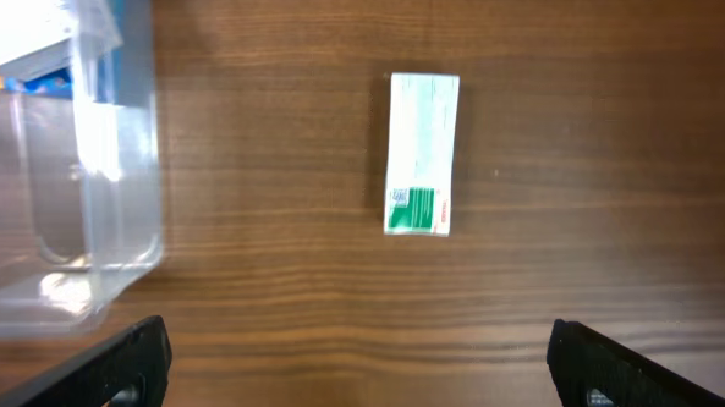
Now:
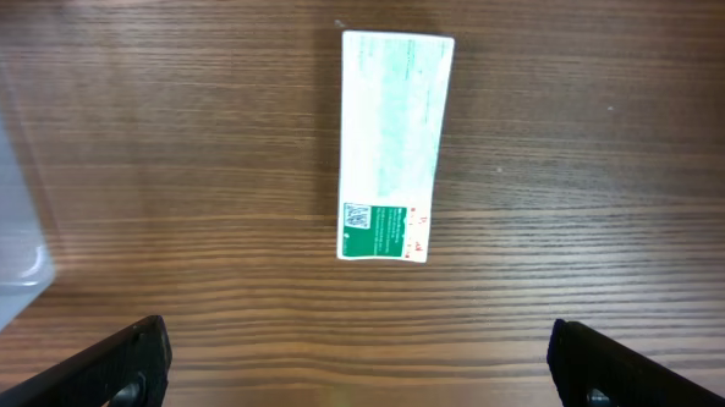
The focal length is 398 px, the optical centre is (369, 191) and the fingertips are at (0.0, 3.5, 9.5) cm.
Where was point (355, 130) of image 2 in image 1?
[399, 134]
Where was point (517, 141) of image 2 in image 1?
[507, 151]
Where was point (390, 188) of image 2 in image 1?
[422, 174]
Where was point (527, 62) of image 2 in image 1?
[507, 99]
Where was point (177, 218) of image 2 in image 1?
[263, 211]
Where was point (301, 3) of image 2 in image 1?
[363, 64]
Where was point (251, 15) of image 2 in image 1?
[330, 70]
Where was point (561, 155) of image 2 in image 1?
[539, 162]
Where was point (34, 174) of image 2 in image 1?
[167, 177]
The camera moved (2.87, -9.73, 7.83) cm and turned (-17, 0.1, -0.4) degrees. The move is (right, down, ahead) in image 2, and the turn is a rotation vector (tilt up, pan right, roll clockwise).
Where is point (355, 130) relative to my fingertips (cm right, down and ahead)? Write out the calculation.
Match in image 1: (399, 134)
Lens distortion: small
With the camera's turn undone = (399, 134) rotated by (17, -0.1, 0.4) degrees = (402, 4)
Disparity in y = 4 − 130 = -126 px
Pixels from centre = 4 − 191 = -187 px
Depth = (focal length × move down − pixels from centre × move ahead) / disparity = (398 × (-9.73) − (-187) × 7.83) / (-126) = (-3872.54 − (-1464.21)) / (-126) = -2408.33 / (-126) = 19.1 cm
Right of the camera = (x − centre x) × depth / focal length = (355 − 369) × 19.1 / 398 = -0.7 cm
Down from the camera = (y − centre y) × depth / focal length = (130 − 191) × 19.1 / 398 = -2.9 cm
From the fingertips = (right, down, depth) − fingertips = (-0.7, -2.9, 19.1) − (0.0, 3.5, 9.5) = (-0.7, -6.4, 9.6) cm
Is that point where the fingertips would close? no
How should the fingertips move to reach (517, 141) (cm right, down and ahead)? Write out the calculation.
Match in image 1: (507, 151)
Lens distortion: small
With the camera's turn undone = (507, 151) rotated by (17, -0.1, 0.4) degrees = (518, 25)
Disparity in y = 25 − 141 = -116 px
Pixels from centre = 25 − 191 = -166 px
Depth = (focal length × move down − pixels from centre × move ahead) / disparity = (398 × (-9.73) − (-166) × 7.83) / (-116) = (-3872.54 − (-1299.78)) / (-116) = -2572.76 / (-116) = 22.2 cm
Right of the camera = (x − centre x) × depth / focal length = (517 − 369) × 22.2 / 398 = 8.3 cm
Down from the camera = (y − centre y) × depth / focal length = (141 − 191) × 22.2 / 398 = -2.8 cm
From the fingertips = (right, down, depth) − fingertips = (8.3, -2.8, 22.2) − (0.0, 3.5, 9.5) = (8.3, -6.3, 12.7) cm
Is that point where the fingertips would close? no
